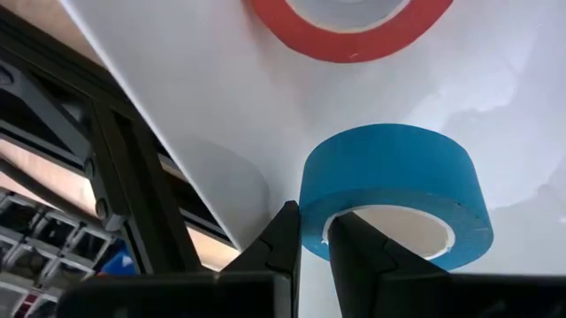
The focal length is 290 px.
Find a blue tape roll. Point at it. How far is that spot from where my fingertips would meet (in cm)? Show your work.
Where the fingertips would meet: at (311, 212), depth ≈ 11.0 cm
Blue tape roll: at (387, 163), depth ≈ 8.4 cm
Ahead = object depth - fingertip depth = 8.4 - 11.0 = -2.6 cm
Right of the fingertips ≈ 2.0 cm
Down from the fingertips ≈ -1.9 cm
Straight-line distance = √(ahead² + right² + down²) = √((-2.6)² + 2.0² + (-1.9)²) = 3.8 cm
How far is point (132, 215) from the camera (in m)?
0.12
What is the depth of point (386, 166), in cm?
8.4
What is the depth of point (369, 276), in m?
0.06
